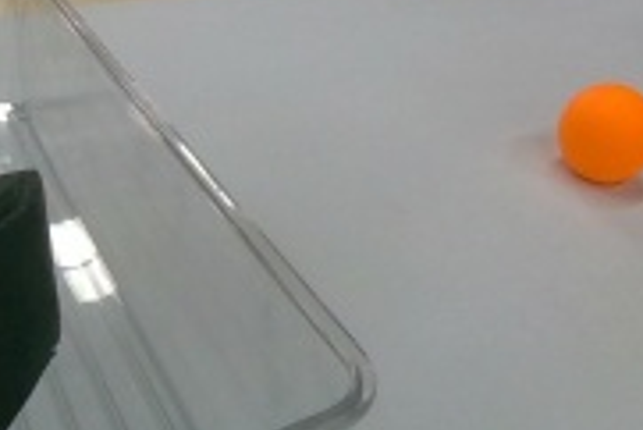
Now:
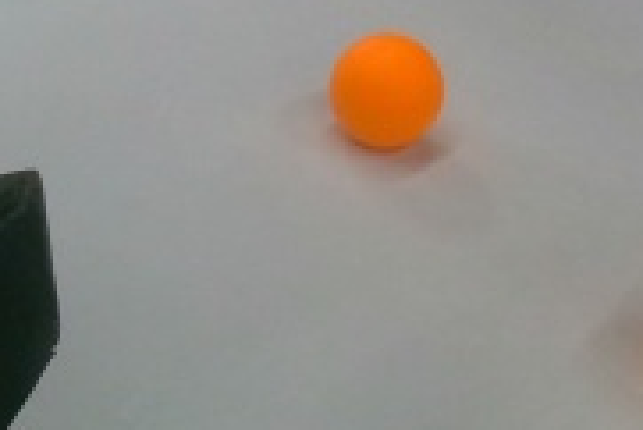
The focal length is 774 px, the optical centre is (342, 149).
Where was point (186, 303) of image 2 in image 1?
[455, 289]
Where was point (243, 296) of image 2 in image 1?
[500, 288]
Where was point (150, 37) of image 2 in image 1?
[386, 78]
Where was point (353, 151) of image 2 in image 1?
[574, 183]
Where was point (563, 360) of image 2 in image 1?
out of view
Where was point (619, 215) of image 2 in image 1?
out of view
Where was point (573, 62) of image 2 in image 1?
out of view
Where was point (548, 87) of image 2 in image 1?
out of view
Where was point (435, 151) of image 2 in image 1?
out of view
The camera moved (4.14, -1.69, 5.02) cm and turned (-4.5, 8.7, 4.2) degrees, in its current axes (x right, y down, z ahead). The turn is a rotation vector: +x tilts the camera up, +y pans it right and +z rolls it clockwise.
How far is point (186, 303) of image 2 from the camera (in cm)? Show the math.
Same point in image 1: (455, 289)
Lens distortion: small
Without the rotation = (455, 289) rotated by (4.5, -8.7, -4.2) degrees = (344, 222)
Shift in x = 344 - 186 = 158 px
Pixels from centre = 344 - 342 = 2 px
Depth = (focal length * move right - pixels from centre * move ahead) / shift = (774 * 4.14 - 2 * 5.02) / 158 = (3204.36 - 10.04) / 158 = 3194.32 / 158 = 20.2 cm
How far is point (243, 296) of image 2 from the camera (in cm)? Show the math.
Same point in image 1: (500, 288)
Lens distortion: small
Without the rotation = (500, 288) rotated by (4.5, -8.7, -4.2) degrees = (387, 217)
Shift in x = 387 - 243 = 144 px
Pixels from centre = 387 - 342 = 45 px
Depth = (focal length * move right - pixels from centre * move ahead) / shift = (774 * 4.14 - 45 * 5.02) / 144 = (3204.36 - 225.9) / 144 = 2978.46 / 144 = 20.7 cm
